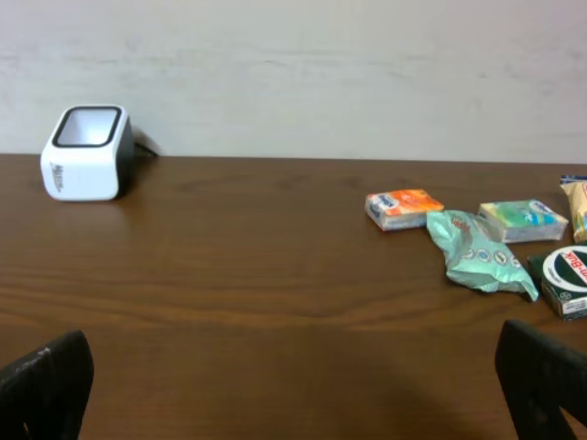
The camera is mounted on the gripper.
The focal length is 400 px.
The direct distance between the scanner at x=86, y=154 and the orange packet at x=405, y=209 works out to 36.5 centimetres.
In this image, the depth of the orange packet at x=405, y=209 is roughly 44.2 centimetres.
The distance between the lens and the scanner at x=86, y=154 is 44.9 centimetres.
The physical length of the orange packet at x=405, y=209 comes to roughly 8.4 centimetres.
